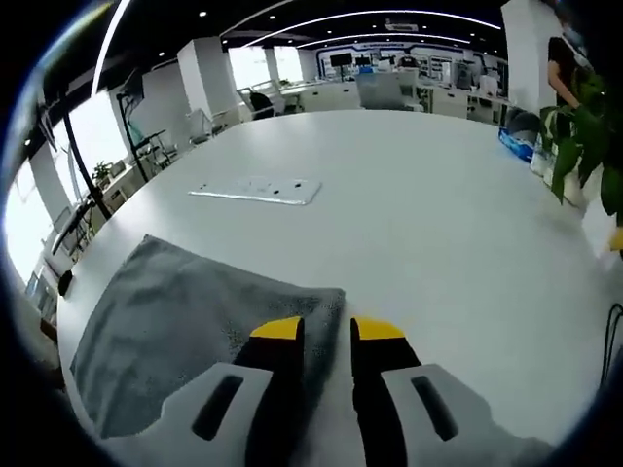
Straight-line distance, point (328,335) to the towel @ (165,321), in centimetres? 16.9
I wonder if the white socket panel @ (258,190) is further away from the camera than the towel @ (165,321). yes
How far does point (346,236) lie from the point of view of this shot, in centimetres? 20.5
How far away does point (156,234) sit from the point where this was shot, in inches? 10.9
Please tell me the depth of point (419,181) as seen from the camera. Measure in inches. 10.2
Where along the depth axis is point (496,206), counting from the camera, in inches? 7.8
